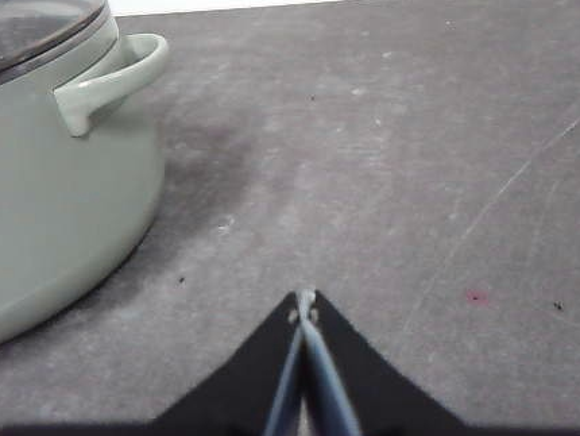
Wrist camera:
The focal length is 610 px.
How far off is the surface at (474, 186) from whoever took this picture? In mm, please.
377
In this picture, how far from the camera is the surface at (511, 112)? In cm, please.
44.8
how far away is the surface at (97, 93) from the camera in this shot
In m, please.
0.277
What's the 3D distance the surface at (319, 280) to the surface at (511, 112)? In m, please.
0.222
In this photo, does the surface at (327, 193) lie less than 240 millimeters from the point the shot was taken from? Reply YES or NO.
NO
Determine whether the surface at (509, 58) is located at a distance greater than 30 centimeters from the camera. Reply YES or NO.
YES
